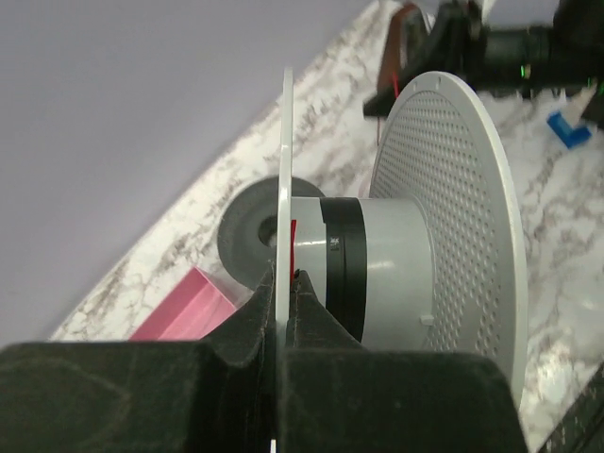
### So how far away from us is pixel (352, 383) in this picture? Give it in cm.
3.2

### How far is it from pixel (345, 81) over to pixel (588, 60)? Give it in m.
0.505

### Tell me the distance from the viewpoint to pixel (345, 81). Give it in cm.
76.0

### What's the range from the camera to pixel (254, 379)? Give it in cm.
5.3

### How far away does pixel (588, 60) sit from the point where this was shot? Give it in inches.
12.1

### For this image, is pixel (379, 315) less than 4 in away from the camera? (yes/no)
no

